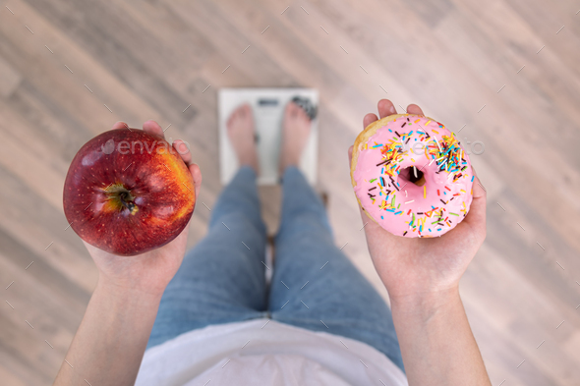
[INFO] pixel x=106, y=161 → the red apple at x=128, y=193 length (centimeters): 2.4
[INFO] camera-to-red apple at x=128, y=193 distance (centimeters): 25.8
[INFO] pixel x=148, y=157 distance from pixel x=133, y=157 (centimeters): 0.9
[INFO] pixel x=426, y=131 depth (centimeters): 27.4
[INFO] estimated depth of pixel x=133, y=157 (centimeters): 25.0
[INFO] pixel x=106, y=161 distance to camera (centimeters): 24.6
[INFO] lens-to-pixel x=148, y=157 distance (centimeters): 25.4
